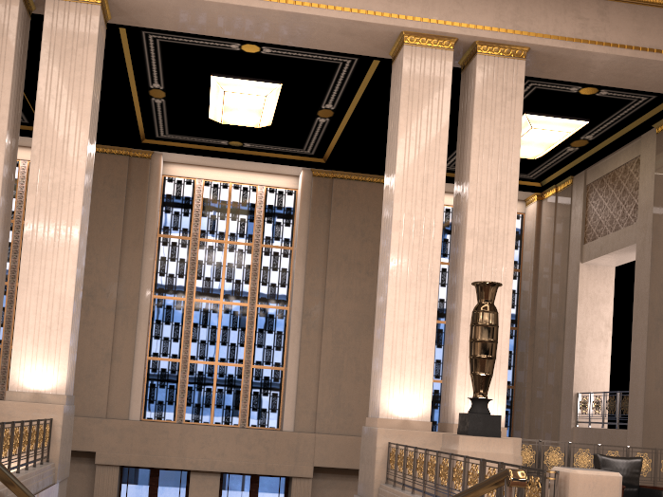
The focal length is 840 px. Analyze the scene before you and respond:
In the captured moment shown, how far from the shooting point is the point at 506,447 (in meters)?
9.47

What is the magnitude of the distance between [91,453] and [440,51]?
34.8ft

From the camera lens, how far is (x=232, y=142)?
1750 cm

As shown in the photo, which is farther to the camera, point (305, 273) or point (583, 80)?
point (305, 273)

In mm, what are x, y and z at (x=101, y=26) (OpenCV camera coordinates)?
(-3071, -2943, 11547)

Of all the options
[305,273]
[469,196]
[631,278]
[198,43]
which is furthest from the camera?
[631,278]

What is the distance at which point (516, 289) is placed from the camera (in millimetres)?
19332

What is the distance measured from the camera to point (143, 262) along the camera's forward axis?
57.4ft

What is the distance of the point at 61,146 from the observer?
10.9 m

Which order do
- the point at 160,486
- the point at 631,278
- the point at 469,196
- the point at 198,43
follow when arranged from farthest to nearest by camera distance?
the point at 631,278 > the point at 160,486 > the point at 198,43 > the point at 469,196

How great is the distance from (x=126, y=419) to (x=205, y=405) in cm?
177

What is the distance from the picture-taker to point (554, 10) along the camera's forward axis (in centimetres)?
1218

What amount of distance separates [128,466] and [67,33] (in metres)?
9.21

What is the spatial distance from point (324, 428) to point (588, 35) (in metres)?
9.22

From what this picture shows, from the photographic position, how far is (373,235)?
60.2 ft

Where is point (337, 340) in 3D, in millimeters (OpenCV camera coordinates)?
(123, 1951, 17784)

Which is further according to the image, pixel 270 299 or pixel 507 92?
pixel 270 299

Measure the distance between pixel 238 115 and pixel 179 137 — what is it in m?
2.47

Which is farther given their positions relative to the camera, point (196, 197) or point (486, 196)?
point (196, 197)

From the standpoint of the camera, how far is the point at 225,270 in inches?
722

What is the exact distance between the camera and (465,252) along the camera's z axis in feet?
37.8

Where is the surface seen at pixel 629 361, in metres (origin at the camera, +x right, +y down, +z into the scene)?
(6.91, 2.64, 19.50)

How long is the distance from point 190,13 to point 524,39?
4563 mm
